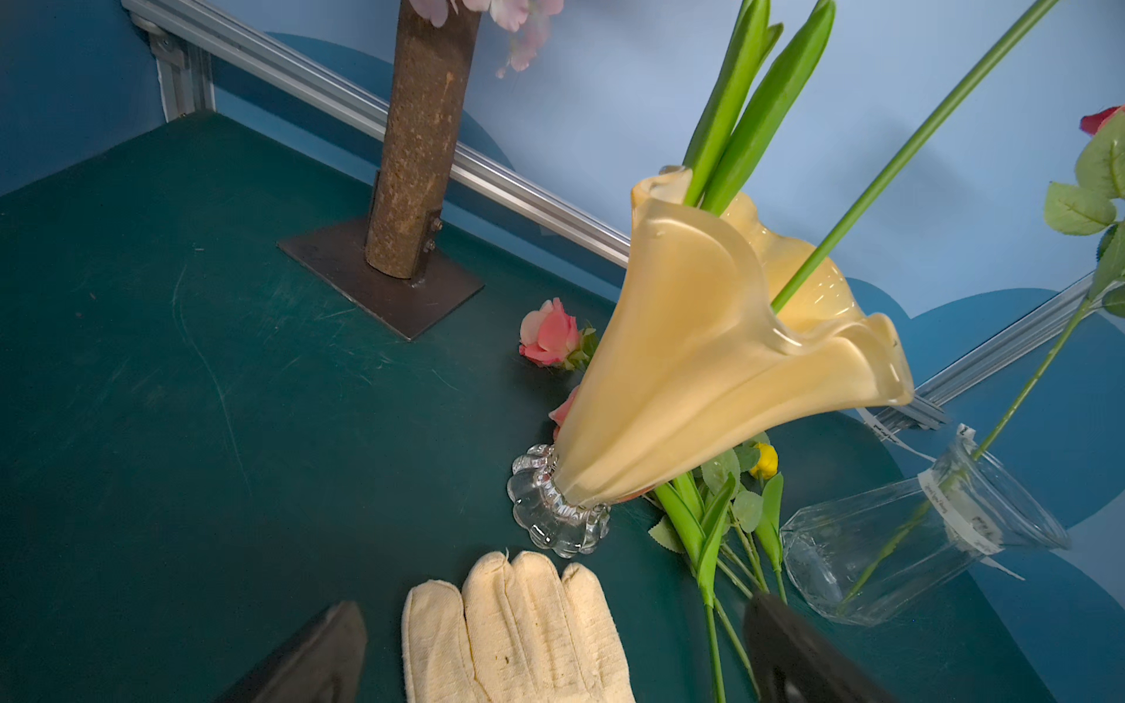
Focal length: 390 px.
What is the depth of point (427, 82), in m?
0.27
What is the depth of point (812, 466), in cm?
52.7
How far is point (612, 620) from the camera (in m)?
0.26
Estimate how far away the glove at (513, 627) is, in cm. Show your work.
True size ~ 13.2 cm
Edge pixels: (402, 627), (614, 627)
Size in the image = 614 - 402 = 212 px
Distance = focal length * true size / size in the image = 390 * 13.2 / 212 = 24.3 cm
